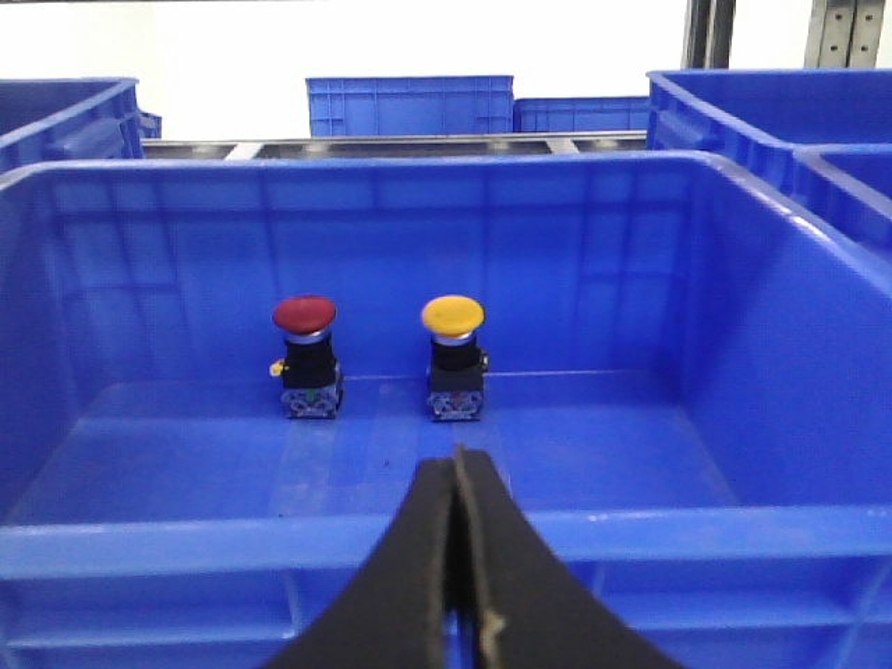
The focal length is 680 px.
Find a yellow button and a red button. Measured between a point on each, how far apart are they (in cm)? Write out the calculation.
Yellow button: at (450, 314), depth ≈ 40.3 cm
Red button: at (304, 314), depth ≈ 40.7 cm
Difference across the image ≈ 8.7 cm
Depth difference = 40.7 − 40.3 = 0.4 cm
Distance = √(difference across the image² + depth difference²) = √(8.7² + 0.4²) = 8.7 cm
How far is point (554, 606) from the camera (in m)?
0.07
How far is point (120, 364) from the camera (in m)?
0.46
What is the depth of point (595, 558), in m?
0.14
